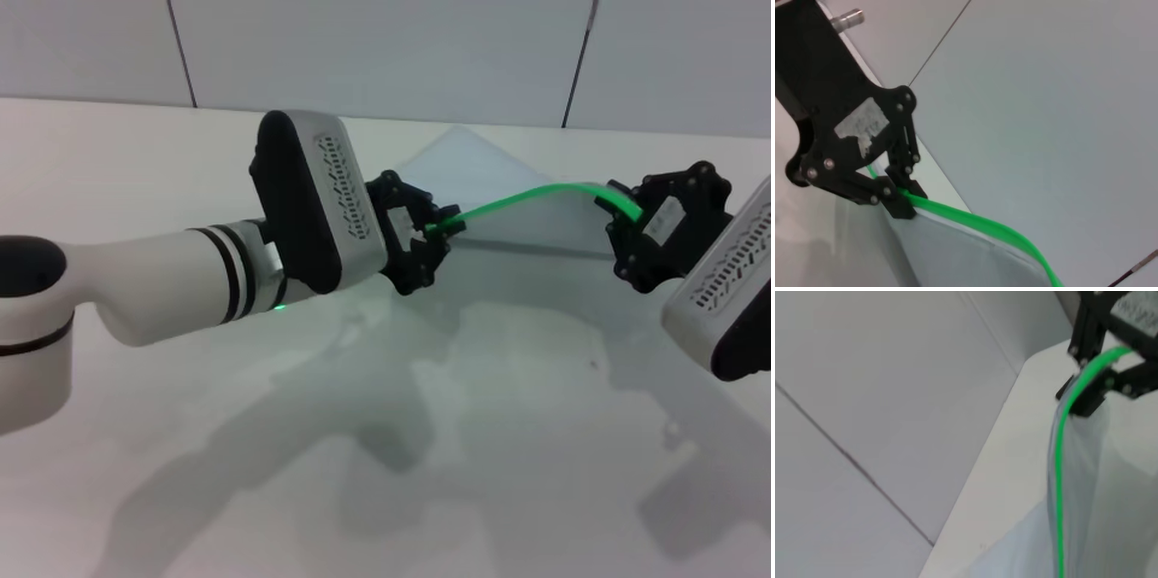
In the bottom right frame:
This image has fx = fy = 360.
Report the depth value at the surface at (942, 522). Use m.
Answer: About 0.476 m.
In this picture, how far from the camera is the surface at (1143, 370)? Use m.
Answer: About 0.154 m.
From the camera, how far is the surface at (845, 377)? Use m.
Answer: About 0.402 m.
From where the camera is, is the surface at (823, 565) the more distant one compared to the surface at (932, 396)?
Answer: No.
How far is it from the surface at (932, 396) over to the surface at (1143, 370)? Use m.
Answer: About 0.372 m.
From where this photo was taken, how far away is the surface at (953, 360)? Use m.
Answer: About 0.559 m.
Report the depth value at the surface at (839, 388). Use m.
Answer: About 0.394 m.
